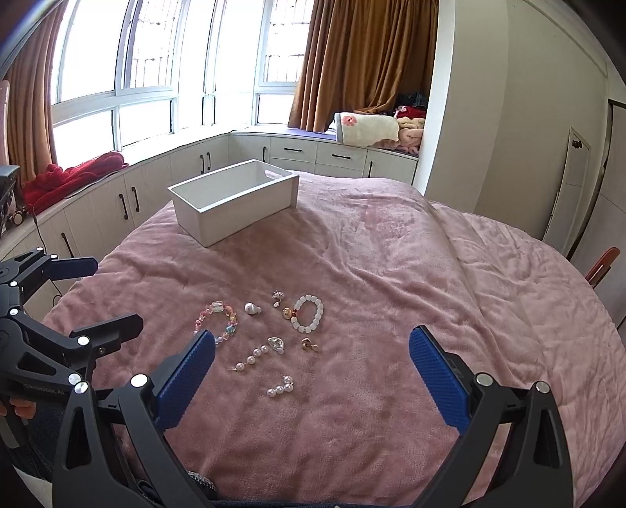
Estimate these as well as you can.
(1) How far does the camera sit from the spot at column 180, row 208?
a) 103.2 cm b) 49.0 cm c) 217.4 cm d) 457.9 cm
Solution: b) 49.0 cm
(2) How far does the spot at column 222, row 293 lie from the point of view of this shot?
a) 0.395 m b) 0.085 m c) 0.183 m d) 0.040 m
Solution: a) 0.395 m
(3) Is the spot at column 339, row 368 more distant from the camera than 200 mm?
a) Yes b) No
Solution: a) Yes
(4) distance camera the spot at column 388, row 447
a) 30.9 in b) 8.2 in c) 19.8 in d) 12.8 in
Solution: b) 8.2 in
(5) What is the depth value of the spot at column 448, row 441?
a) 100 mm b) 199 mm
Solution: b) 199 mm
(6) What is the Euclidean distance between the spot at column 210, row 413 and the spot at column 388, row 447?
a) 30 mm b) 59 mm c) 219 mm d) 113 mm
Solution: c) 219 mm
